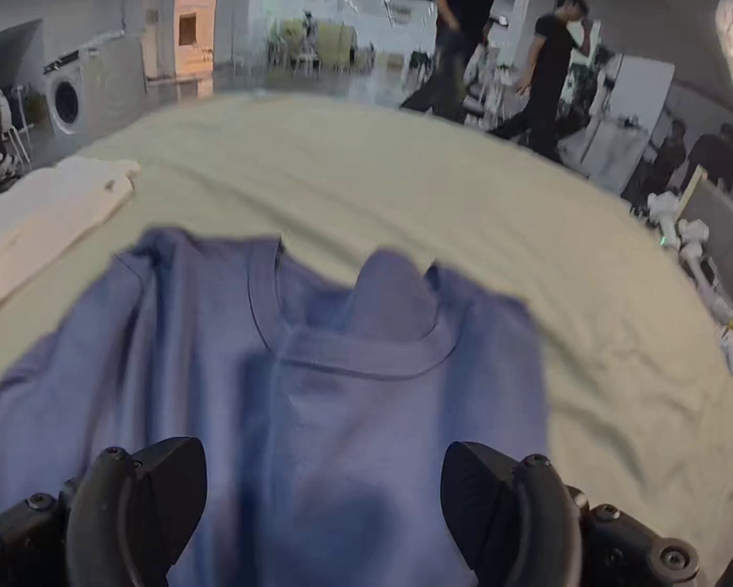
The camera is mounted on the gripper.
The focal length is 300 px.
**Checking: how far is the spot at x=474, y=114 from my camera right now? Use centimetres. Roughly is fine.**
314 centimetres, roughly.

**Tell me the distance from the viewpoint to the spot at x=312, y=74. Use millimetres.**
I'd estimate 4472 millimetres.

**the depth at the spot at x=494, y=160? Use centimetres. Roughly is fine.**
It's roughly 58 centimetres from the lens.

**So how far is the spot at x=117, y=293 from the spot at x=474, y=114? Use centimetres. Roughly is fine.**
Around 402 centimetres, point to point.

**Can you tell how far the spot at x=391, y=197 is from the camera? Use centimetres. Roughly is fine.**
Depth: 33 centimetres.

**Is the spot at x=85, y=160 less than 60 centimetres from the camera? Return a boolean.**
true

